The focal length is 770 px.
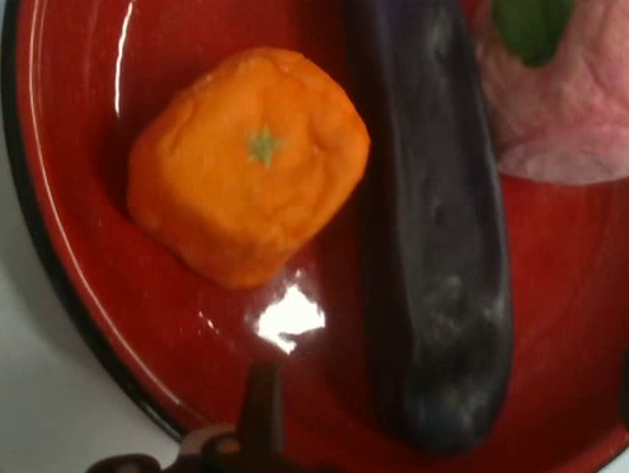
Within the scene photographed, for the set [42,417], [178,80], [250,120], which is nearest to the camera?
[250,120]

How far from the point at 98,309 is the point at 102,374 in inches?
1.54

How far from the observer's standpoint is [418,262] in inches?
8.56

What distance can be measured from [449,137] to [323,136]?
0.151 ft

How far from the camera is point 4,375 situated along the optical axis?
20.9 cm

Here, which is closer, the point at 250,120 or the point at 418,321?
the point at 250,120

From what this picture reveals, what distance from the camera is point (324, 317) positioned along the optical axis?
24.0cm

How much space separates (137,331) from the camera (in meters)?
0.199

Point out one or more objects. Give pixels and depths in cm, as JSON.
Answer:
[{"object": "orange fruit", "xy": [248, 164], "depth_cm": 18.9}, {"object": "long dark eggplant", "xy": [439, 234], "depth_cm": 22.0}, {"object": "pink peach", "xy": [616, 82], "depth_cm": 21.8}]

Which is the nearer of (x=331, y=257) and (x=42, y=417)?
(x=42, y=417)

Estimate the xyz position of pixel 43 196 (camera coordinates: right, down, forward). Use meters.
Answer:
(-0.065, -0.010, 0.186)

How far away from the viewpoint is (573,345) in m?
0.270

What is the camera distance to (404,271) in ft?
0.711

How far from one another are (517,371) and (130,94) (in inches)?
6.11

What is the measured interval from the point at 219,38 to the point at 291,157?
0.214ft

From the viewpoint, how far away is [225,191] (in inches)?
7.37

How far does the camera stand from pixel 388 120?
0.220 m

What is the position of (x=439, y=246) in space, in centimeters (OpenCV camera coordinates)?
(3.6, 0.3, 22.0)
